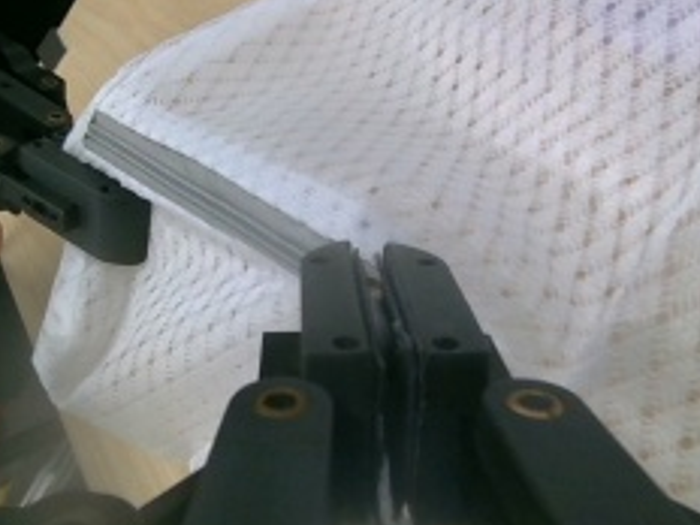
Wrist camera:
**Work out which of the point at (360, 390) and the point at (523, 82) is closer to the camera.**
The point at (360, 390).

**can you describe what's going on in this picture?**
a white mesh fabric item with a grey zipper-like strip is spread out on a light wooden surface. a black gripper reaches in from the bottom with its jaws at the end of the strip, and another black gripper-like part is at the left edge.

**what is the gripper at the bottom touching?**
its jaws are at the end of the grey zipper-like strip on the white mesh fabric.

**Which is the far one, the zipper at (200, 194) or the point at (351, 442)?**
The zipper at (200, 194).

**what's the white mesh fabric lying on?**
a light wood-look surface

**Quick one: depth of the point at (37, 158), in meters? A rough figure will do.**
Roughly 0.15 metres.

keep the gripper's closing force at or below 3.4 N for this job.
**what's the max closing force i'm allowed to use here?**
the closing force should stay at or below 3.4 N.

